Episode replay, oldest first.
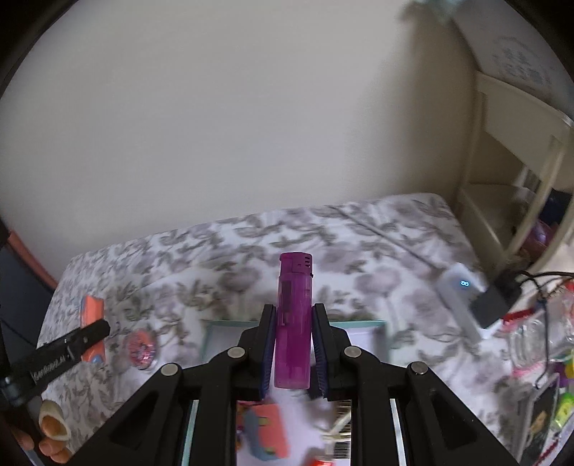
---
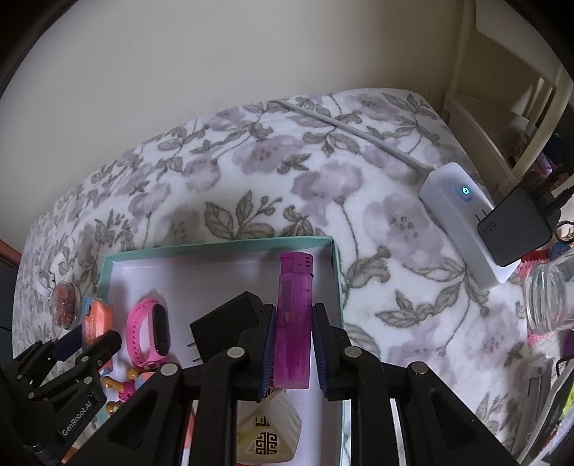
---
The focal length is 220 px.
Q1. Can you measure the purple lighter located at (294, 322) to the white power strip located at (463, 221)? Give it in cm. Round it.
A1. Approx. 15 centimetres

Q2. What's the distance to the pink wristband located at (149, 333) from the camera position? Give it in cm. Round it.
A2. Approx. 14 centimetres

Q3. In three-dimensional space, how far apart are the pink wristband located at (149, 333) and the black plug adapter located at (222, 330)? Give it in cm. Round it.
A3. Approx. 7 centimetres

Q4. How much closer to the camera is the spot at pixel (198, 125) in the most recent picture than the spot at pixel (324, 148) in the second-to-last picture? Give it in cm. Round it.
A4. 9 centimetres

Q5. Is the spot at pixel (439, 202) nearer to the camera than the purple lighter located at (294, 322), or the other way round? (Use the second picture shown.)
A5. The purple lighter located at (294, 322)

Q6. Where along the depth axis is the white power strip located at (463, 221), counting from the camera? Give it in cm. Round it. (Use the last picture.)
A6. Approx. 14 centimetres

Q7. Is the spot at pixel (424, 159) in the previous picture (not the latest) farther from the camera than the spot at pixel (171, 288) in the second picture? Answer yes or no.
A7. Yes

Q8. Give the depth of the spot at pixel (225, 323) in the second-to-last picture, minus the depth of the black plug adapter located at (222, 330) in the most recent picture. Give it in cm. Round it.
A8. 15 centimetres

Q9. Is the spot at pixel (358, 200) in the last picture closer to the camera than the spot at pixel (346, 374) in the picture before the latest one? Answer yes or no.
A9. No

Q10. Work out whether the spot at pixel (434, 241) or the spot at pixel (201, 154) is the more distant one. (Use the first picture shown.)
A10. The spot at pixel (201, 154)

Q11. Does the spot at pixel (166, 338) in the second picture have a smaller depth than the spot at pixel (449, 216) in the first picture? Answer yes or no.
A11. Yes

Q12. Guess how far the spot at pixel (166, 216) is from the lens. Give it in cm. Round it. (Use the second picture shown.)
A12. Approx. 21 centimetres

